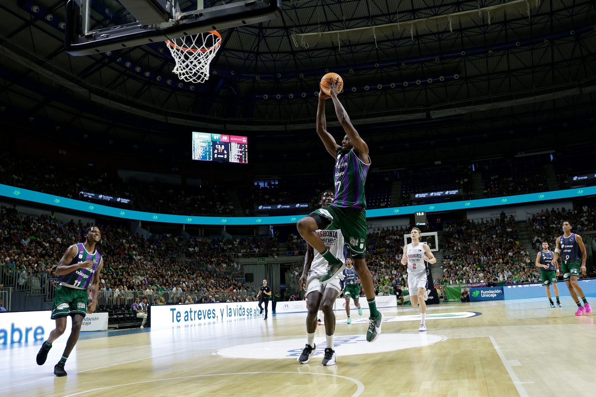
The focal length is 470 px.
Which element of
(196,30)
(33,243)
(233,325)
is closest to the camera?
(196,30)

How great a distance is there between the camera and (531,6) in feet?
86.0

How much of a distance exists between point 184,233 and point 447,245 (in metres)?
22.5

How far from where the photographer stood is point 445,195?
133ft

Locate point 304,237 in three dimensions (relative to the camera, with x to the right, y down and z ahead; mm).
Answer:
(76, 458, 5490)

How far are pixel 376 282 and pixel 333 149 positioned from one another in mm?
28721

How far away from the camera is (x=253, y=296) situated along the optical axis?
33.4 metres

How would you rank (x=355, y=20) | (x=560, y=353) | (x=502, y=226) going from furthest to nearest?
(x=502, y=226) > (x=355, y=20) > (x=560, y=353)

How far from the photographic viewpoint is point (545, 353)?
5.63m

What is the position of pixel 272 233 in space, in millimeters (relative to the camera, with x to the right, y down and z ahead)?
(-2396, 3319, 44585)

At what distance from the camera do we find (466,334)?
344 inches

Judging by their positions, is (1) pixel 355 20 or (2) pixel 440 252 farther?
(2) pixel 440 252

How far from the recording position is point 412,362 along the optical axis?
5566mm

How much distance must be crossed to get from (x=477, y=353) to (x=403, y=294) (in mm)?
26620

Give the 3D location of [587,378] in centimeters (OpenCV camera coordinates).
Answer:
(246, 153, 399)

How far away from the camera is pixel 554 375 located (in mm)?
4210

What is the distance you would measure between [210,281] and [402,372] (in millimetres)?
29035

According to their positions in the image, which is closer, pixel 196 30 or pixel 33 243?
pixel 196 30

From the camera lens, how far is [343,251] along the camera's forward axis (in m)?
6.97

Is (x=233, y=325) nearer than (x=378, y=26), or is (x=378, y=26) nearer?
(x=233, y=325)

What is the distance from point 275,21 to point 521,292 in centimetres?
2297

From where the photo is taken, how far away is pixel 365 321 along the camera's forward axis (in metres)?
15.5

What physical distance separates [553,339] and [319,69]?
2913 cm
